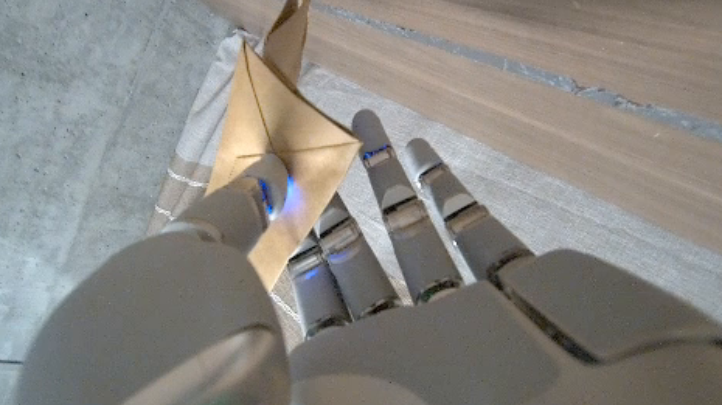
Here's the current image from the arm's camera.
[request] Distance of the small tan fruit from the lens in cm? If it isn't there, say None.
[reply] None
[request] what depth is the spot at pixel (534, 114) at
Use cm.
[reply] ~31.2 centimeters
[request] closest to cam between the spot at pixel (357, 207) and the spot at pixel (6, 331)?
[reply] the spot at pixel (357, 207)
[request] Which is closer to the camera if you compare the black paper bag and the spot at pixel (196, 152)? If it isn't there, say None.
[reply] None
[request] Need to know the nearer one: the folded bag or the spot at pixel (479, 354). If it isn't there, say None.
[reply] the spot at pixel (479, 354)
